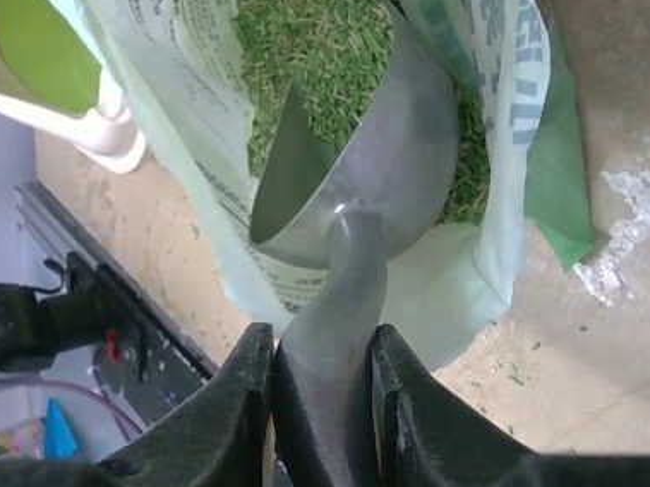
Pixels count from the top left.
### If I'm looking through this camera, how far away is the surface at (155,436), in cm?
About 8.5 cm.

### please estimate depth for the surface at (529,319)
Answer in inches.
About 12.9 in.

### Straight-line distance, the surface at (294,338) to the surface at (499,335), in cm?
About 23.8 cm.

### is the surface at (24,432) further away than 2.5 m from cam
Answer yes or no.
No.

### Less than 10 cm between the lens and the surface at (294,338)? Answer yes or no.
No.

